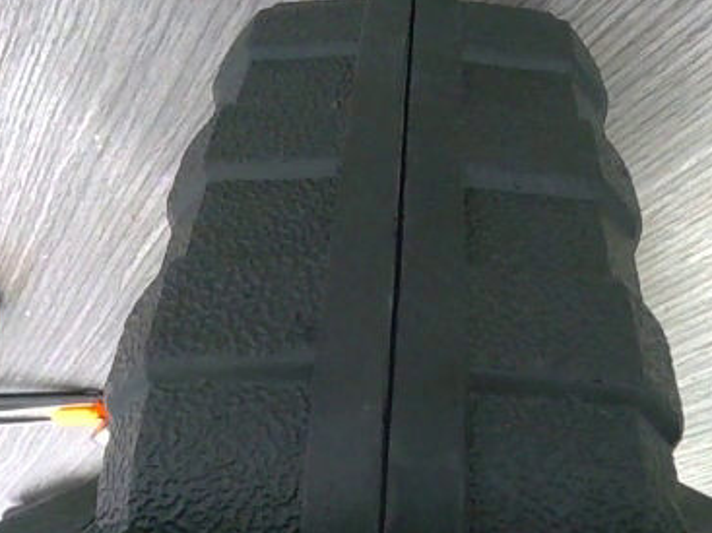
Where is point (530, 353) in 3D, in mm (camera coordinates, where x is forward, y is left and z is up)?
(84, -20, -10)

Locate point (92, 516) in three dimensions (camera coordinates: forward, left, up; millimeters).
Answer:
(93, 33, -31)

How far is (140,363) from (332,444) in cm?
2.5

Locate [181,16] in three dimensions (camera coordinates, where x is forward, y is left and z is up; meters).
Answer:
(0.200, 0.043, 0.062)

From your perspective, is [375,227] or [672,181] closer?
[375,227]

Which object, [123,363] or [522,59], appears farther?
[522,59]

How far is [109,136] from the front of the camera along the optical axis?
0.238 meters

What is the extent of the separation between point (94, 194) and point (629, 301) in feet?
0.679

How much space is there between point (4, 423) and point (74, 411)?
67mm

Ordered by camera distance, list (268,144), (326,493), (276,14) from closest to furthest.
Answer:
(326,493)
(268,144)
(276,14)

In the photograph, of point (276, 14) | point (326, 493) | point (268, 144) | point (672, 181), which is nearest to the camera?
point (326, 493)

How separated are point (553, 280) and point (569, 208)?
1.3cm

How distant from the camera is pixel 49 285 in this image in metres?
0.305

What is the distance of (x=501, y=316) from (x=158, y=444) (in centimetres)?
4.1

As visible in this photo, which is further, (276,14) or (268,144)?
(276,14)

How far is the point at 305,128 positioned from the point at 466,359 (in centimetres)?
4.6

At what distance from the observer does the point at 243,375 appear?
3.29 inches

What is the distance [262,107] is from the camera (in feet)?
0.391

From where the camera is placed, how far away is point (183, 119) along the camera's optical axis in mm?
222

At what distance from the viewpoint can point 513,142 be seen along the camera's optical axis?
10.9cm

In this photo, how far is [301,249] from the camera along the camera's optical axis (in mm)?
95

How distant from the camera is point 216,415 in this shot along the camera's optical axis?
0.082 meters

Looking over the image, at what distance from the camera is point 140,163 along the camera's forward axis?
0.240 metres
